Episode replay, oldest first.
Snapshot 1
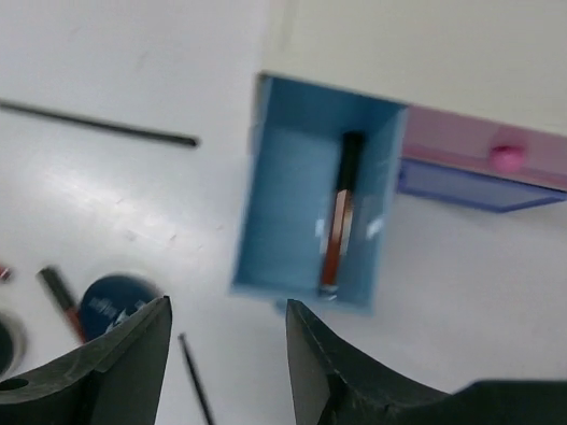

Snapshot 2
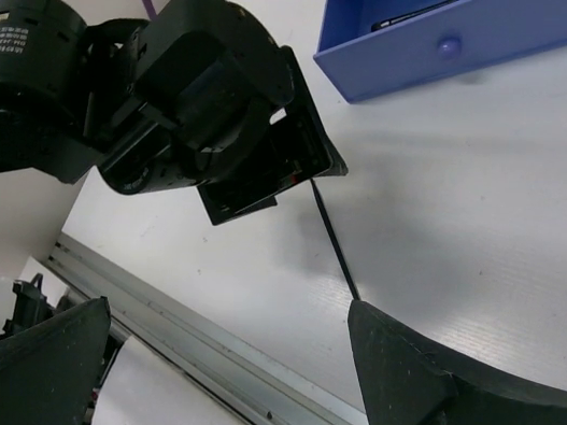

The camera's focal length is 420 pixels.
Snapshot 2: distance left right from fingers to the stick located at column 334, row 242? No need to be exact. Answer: For the stick located at column 334, row 242: 9 cm right.
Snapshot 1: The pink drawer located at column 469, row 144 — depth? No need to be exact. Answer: Maybe 24 cm.
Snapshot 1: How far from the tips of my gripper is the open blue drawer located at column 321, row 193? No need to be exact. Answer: 15 cm.
